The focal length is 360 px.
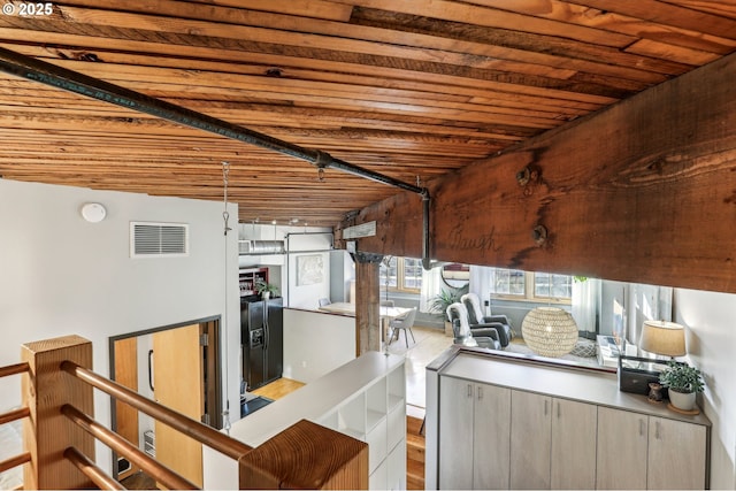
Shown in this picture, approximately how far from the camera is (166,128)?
48.2 inches

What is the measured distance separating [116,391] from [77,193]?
2.12 metres

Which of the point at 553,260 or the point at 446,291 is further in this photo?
the point at 446,291

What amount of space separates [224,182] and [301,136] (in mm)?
1069

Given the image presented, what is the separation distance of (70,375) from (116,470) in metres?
2.11

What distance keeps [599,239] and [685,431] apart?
273 cm

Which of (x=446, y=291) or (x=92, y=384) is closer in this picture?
(x=92, y=384)

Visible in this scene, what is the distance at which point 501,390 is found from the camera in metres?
3.34

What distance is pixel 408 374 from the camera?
645 cm

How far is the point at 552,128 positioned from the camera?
116 cm

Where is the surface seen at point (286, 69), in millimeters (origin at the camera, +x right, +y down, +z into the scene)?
(-185, -401, 816)

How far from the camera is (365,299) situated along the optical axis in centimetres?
420

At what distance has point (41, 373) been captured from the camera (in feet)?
4.43

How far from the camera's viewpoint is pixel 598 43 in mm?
691

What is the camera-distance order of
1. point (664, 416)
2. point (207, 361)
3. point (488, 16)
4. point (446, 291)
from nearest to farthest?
1. point (488, 16)
2. point (664, 416)
3. point (207, 361)
4. point (446, 291)

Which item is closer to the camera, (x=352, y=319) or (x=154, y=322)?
(x=154, y=322)

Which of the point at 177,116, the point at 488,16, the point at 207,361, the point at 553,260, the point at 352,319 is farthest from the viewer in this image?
the point at 352,319

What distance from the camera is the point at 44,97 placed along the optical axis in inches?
38.9

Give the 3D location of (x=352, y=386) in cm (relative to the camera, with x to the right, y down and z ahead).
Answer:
(-13, 121, 308)

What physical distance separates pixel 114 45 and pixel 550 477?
4.04m

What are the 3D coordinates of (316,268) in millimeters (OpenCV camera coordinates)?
(-1274, 572, 8922)

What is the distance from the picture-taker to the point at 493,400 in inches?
133

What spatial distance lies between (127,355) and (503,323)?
6.68 meters
